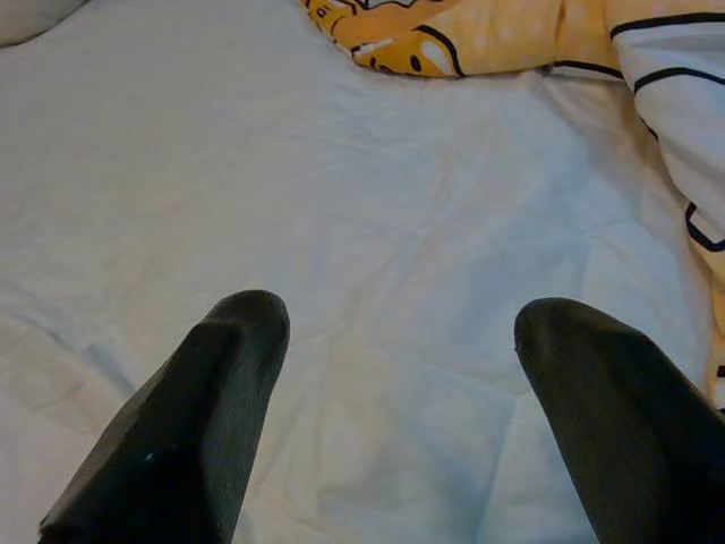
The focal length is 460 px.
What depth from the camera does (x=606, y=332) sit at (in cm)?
7.7

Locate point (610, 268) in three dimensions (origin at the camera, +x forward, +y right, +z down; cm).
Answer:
(27.7, 14.5, -0.4)

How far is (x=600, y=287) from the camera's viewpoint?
0.895ft

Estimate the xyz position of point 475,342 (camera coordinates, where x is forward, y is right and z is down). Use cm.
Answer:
(27.0, 6.2, 4.0)

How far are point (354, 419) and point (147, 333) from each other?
17.4 centimetres

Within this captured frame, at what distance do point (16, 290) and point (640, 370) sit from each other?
484mm

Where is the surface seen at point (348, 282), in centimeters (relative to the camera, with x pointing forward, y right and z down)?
(31.7, -1.4, 0.6)

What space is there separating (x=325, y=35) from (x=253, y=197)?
0.873 ft

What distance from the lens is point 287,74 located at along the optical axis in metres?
0.52

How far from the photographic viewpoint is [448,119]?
0.39m

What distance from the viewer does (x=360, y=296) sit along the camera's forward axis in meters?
0.31

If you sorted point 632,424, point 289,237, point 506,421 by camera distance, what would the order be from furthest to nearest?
point 289,237 → point 506,421 → point 632,424

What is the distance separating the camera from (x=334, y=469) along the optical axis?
24.7cm

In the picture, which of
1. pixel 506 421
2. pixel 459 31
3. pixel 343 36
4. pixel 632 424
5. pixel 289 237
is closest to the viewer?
pixel 632 424

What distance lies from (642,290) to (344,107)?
12.11 inches

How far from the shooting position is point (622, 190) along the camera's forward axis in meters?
0.30

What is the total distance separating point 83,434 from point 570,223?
342 millimetres

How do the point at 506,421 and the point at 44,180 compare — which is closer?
the point at 506,421

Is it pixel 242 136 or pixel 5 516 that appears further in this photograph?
pixel 242 136

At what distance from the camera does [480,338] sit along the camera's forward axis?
0.890 ft

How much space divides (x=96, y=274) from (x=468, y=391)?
0.32 m

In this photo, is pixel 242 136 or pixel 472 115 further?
pixel 242 136

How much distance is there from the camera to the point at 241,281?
34.3 centimetres
